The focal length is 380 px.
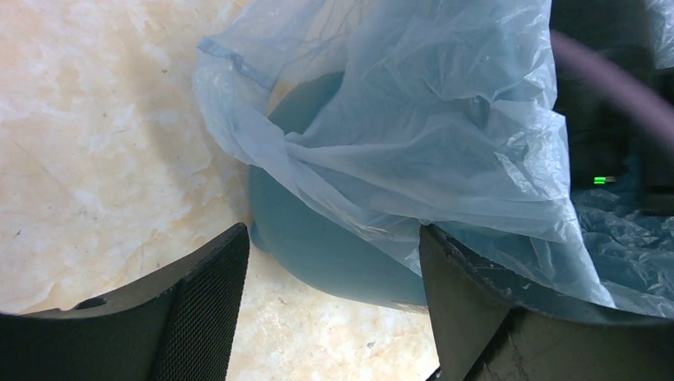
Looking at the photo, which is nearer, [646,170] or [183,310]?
[183,310]

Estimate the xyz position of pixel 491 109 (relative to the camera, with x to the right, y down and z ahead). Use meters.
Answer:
(0.048, -0.025, 0.117)

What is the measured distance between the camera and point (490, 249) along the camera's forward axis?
0.137m

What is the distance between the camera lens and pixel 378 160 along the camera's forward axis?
149mm

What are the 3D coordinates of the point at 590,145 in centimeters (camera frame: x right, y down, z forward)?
(14.2, -2.5, 20.8)

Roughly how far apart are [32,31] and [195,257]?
28.1cm

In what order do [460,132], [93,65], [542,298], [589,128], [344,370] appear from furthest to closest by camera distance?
[344,370], [93,65], [589,128], [460,132], [542,298]

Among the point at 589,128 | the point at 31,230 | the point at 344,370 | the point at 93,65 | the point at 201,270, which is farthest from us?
the point at 344,370

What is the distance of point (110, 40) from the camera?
301 mm

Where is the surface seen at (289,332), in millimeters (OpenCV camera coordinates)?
(-45, 132, 350)

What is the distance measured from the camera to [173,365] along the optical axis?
3.19 inches

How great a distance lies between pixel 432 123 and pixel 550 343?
89mm

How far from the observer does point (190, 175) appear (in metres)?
0.320

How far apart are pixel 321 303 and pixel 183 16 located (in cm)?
30.1

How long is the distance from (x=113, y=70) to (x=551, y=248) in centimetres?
32.7

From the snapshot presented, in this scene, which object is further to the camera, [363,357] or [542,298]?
[363,357]

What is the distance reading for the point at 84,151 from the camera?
0.910 ft

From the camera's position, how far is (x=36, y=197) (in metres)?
0.256

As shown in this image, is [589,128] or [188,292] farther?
[589,128]

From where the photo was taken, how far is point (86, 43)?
290 mm

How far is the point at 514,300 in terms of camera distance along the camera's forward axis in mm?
76

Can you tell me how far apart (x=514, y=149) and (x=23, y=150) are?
1.010 ft

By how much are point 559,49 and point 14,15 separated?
1.158ft
